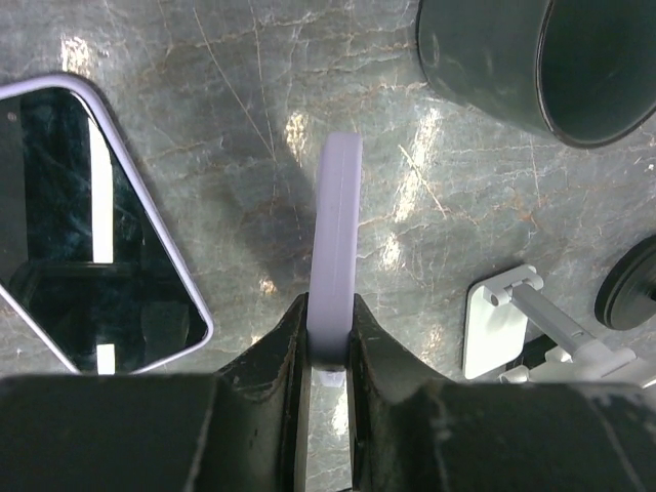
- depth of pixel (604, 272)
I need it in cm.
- Roughly 38.9cm.
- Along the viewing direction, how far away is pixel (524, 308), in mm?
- About 294mm from the camera.
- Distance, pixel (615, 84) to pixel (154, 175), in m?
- That's roughly 0.223m.
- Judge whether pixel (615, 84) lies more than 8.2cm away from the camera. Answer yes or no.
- yes
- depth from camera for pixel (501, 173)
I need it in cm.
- About 27.6cm.
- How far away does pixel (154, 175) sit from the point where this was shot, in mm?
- About 191mm.
